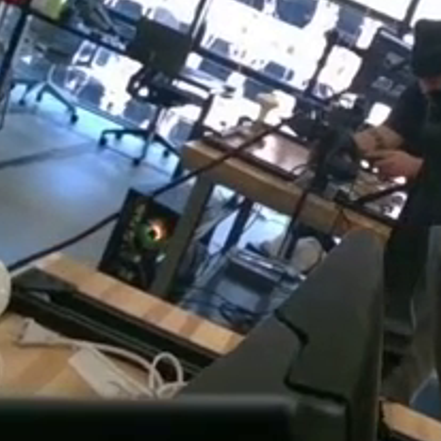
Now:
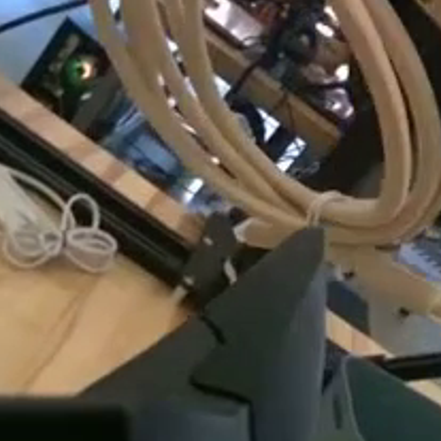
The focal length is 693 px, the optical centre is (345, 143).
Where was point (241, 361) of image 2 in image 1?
on the gripper
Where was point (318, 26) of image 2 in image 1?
[356, 138]
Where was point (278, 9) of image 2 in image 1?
[319, 134]
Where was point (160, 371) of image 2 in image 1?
on the gripper
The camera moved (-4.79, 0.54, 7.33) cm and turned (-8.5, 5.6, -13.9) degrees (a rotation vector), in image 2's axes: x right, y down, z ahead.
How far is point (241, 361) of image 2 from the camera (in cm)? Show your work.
In image 1: it moves with the camera, so can't triangulate
Depth by eye ~ 6.4 cm
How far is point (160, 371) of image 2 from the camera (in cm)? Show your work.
In image 1: it moves with the camera, so can't triangulate
Depth by eye ~ 6.2 cm
